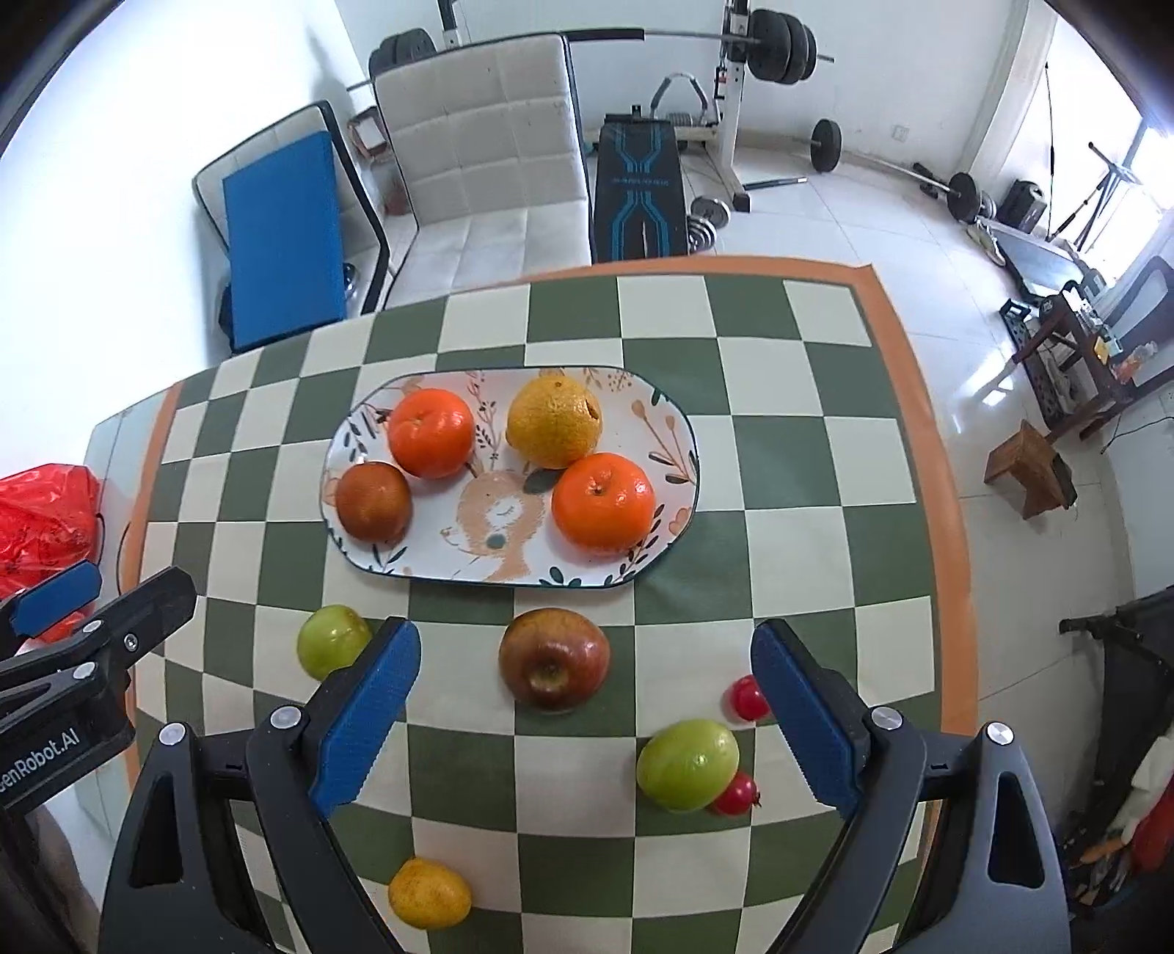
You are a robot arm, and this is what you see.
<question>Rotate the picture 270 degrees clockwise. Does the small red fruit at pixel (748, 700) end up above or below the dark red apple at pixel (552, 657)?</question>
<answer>above</answer>
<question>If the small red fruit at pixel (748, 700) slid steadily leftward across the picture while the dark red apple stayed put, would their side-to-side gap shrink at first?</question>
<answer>yes</answer>
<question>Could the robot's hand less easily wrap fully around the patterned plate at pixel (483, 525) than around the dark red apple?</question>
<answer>yes</answer>
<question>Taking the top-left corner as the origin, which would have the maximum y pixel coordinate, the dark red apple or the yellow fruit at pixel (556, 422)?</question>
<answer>the dark red apple</answer>
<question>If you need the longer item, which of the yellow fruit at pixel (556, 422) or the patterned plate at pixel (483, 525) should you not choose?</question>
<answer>the yellow fruit</answer>
